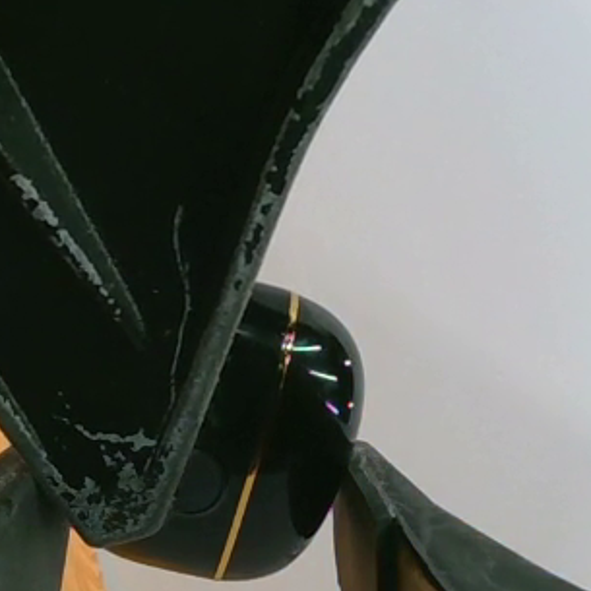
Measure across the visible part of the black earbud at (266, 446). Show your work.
Physical size: about 4.6 cm
Edges: (196, 574), (336, 320)
Apparent size = sqrt((336 - 196)^2 + (574 - 320)^2) = 290 px
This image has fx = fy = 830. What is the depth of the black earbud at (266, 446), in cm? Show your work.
Distance = focal length * physical size / apparent size = 830 * 4.6 / 290 = 13.2 cm
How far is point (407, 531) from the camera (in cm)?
9.6
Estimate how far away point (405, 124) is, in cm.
57.8
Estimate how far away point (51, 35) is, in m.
0.08
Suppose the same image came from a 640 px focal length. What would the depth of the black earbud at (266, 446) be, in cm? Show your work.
Distance = focal length * physical size / apparent size = 640 * 4.6 / 290 = 10.2 cm
